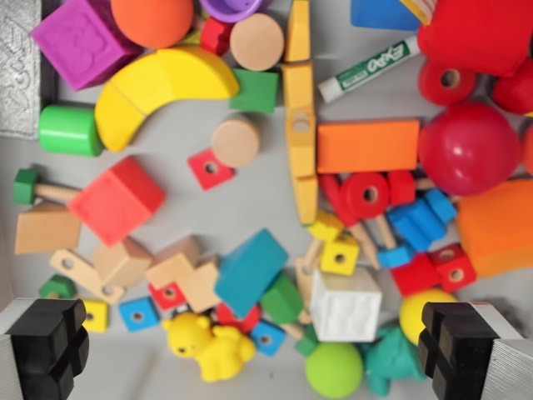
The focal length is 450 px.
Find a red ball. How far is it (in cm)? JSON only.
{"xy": [469, 147], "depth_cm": 34.3}
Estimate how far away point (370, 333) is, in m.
0.424
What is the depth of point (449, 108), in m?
0.369
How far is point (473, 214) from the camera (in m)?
0.414
